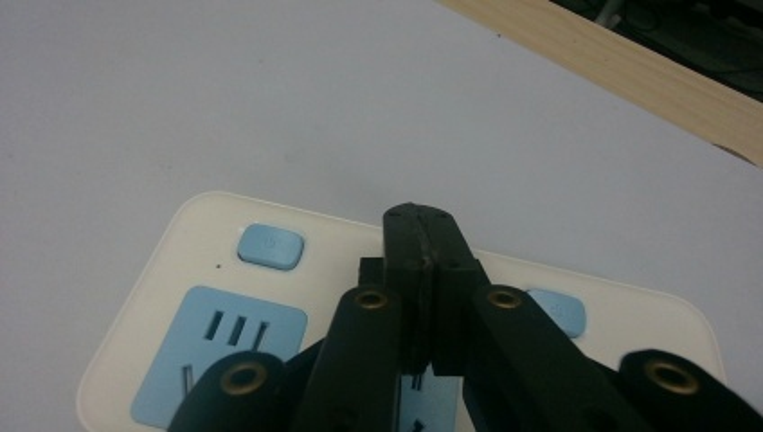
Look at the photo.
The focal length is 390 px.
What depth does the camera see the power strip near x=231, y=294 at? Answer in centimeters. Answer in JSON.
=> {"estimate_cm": 10.7}
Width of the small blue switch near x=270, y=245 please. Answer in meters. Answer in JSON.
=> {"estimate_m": 0.011}
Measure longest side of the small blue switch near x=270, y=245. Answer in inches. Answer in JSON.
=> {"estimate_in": 0.7}
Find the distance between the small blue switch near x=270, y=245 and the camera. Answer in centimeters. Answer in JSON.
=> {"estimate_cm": 11.4}
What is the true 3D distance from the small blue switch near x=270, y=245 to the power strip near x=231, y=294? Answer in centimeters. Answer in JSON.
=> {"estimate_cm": 1.7}
